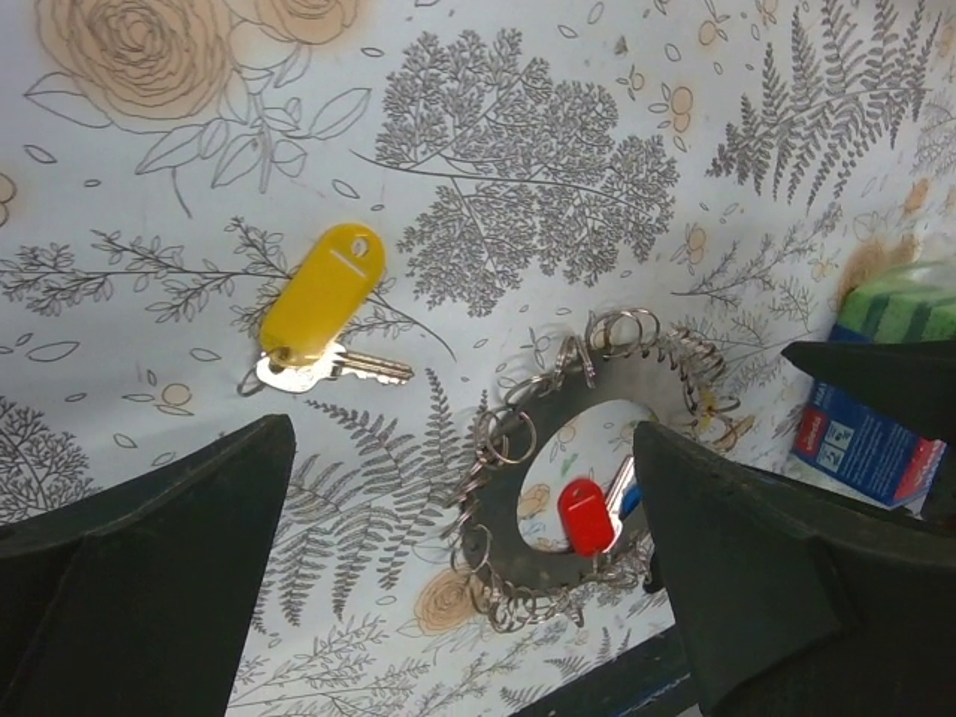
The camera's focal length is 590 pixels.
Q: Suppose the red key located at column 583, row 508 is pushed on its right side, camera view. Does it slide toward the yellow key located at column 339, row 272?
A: yes
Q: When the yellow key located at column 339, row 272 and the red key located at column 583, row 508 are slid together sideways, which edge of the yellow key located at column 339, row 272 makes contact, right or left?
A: right
